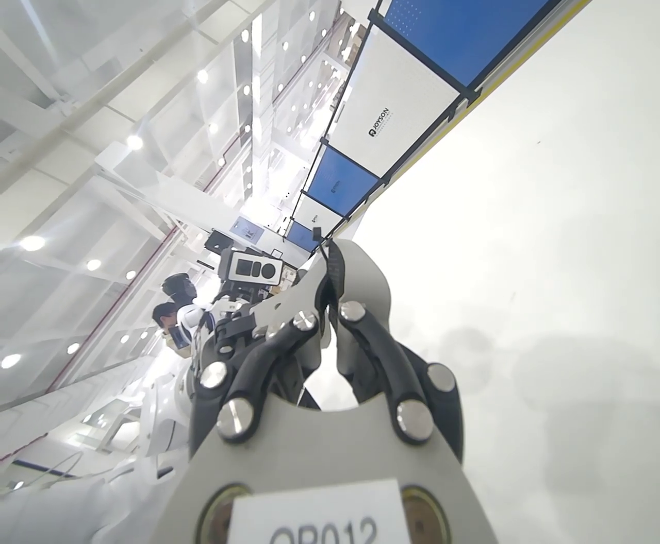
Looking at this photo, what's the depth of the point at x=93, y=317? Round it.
373 cm
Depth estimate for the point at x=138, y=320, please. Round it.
437 cm
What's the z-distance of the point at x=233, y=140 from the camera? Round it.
453 cm
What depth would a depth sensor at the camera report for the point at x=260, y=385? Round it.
7 cm
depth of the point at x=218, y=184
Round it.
452 cm
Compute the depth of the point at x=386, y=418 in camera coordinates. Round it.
6 cm
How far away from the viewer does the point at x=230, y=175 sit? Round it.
473 cm
